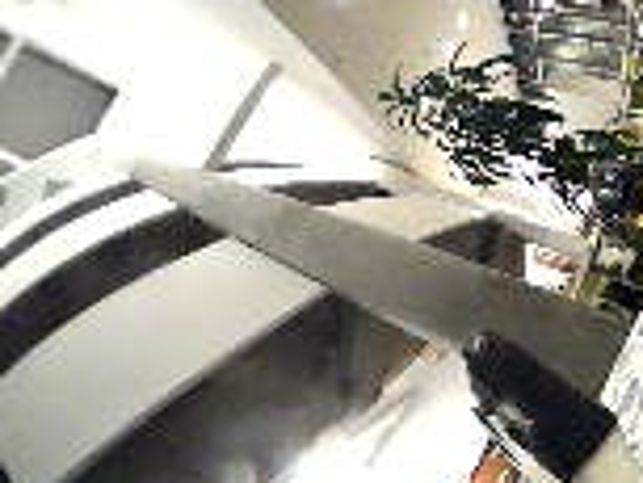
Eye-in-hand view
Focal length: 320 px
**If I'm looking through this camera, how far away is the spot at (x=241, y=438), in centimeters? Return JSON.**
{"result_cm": 215.8}

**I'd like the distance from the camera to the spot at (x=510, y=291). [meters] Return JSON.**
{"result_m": 1.636}

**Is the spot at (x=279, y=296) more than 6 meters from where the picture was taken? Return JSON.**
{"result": false}

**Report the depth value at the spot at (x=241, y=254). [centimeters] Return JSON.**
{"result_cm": 290.0}

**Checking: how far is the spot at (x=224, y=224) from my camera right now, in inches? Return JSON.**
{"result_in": 125.3}

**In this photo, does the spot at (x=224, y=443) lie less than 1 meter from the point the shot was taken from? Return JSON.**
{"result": false}

